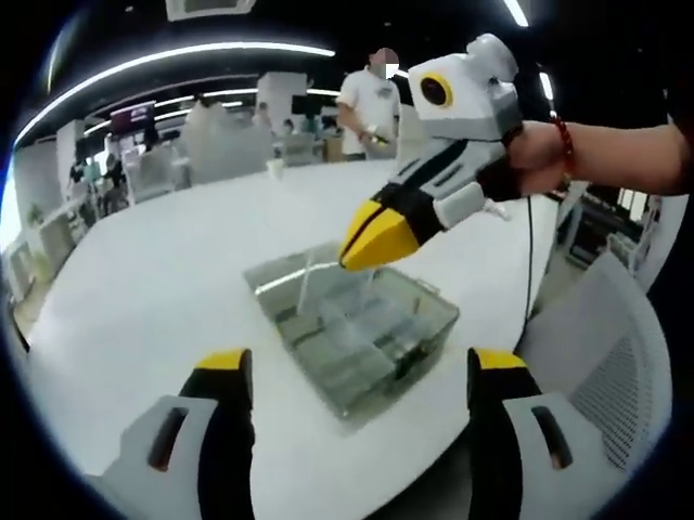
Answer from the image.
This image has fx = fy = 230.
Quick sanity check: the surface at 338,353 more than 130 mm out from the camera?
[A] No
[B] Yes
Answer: [B]
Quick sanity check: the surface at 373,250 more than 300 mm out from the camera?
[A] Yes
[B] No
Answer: [B]
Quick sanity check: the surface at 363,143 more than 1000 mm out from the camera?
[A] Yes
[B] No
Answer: [A]
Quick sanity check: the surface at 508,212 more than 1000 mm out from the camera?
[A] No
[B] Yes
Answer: [A]
